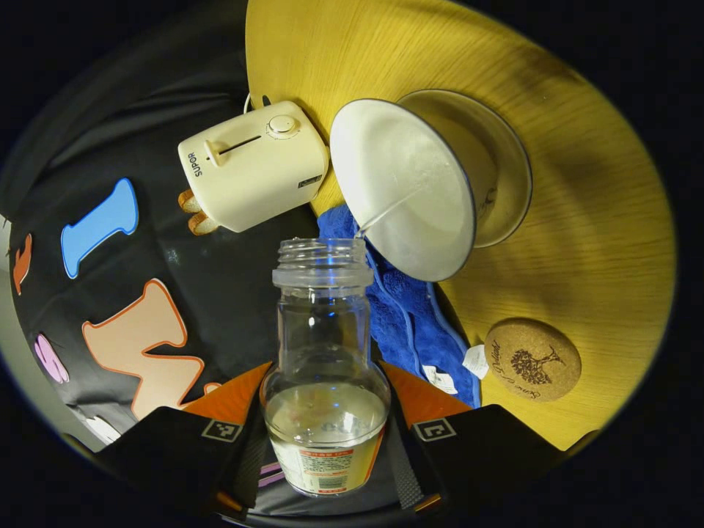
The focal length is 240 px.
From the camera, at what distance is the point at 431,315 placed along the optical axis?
246mm

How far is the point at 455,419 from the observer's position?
0.07m

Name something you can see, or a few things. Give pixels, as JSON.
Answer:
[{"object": "teacup", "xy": [414, 182]}, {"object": "tilted water bottle", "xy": [327, 352]}]

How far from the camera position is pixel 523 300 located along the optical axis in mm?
139

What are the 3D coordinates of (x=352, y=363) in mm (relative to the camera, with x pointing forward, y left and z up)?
(91, -1, -48)

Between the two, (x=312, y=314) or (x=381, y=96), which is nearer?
(x=312, y=314)

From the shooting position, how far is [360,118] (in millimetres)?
90

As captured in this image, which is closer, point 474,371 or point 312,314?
point 312,314

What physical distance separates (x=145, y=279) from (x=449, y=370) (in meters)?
0.56

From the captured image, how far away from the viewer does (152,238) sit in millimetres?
355

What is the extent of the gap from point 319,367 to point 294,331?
0.067 feet

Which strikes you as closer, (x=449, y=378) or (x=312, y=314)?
(x=312, y=314)

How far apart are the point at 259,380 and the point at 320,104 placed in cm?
29.8

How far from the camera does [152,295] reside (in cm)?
32.7

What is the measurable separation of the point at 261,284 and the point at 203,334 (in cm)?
16.2

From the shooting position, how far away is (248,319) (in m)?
0.40

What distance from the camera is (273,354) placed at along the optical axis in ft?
1.32

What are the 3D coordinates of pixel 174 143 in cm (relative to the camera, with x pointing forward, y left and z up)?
(34.4, 38.5, 31.6)
